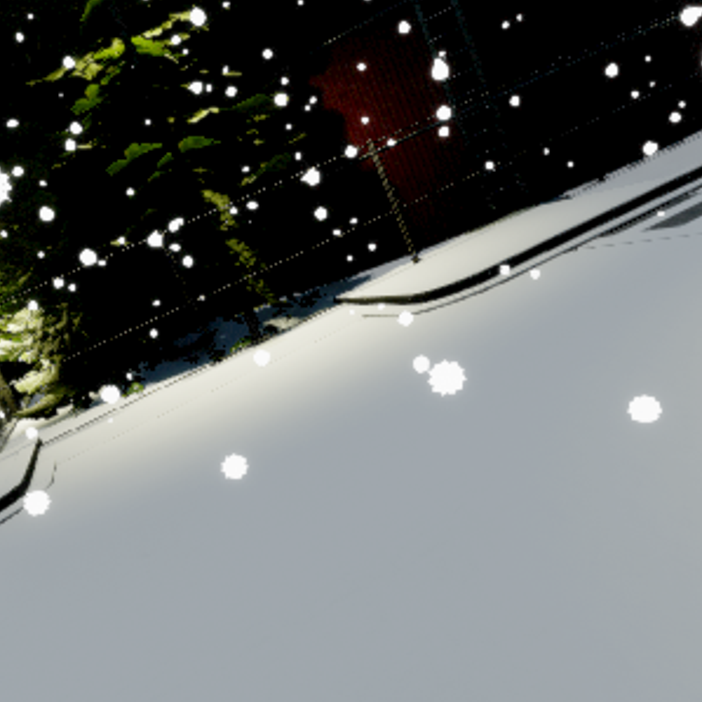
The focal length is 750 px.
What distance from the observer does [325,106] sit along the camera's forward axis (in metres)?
20.8

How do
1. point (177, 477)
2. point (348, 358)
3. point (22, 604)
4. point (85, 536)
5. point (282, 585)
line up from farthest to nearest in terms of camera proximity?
point (348, 358)
point (177, 477)
point (85, 536)
point (22, 604)
point (282, 585)

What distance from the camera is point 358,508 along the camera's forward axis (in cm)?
613

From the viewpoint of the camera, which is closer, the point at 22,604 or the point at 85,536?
the point at 22,604

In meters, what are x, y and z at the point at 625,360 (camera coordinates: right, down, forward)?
(2.40, 0.09, 7.11)

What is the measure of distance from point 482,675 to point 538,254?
10.6 m

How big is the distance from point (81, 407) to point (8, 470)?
4.89 metres

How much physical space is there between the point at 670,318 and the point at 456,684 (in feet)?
17.0

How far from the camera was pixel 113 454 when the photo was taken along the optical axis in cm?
1196

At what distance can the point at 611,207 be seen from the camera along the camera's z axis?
45.5ft

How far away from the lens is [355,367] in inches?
438

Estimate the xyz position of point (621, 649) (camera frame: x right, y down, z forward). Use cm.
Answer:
(118, 134, 353)

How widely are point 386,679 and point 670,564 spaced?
1.55 metres

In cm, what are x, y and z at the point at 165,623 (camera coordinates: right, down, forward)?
(-140, 202, 541)

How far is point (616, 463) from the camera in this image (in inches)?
207

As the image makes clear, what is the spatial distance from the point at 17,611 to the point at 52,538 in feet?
6.37

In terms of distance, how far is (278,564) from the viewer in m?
5.65

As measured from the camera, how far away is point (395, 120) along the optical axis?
2032cm

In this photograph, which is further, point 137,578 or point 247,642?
point 137,578

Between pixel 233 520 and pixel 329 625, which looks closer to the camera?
pixel 329 625

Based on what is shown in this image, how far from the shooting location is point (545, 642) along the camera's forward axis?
3.75 meters

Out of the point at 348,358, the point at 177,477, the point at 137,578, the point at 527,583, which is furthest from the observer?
the point at 348,358

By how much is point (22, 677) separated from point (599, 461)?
178 inches
